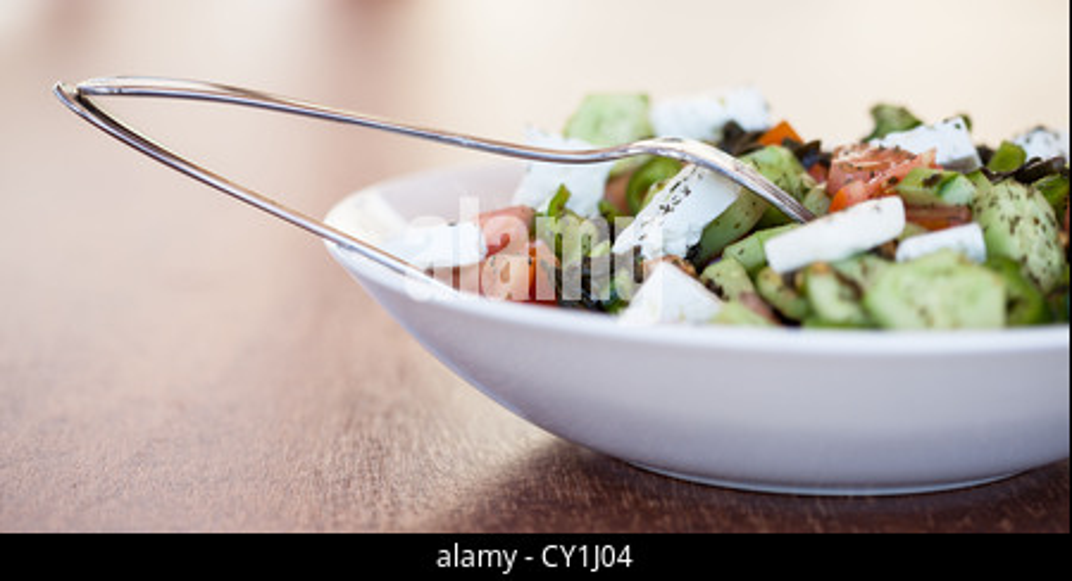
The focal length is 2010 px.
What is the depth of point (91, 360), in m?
0.65
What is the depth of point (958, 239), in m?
0.46
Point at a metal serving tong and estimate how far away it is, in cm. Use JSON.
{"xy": [360, 120], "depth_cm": 50.8}
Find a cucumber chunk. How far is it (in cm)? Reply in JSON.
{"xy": [937, 294], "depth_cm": 43.1}
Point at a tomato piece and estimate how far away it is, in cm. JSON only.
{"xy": [870, 172], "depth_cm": 55.8}
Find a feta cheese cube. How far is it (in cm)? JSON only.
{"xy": [837, 234], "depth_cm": 45.9}
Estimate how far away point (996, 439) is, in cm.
44.6
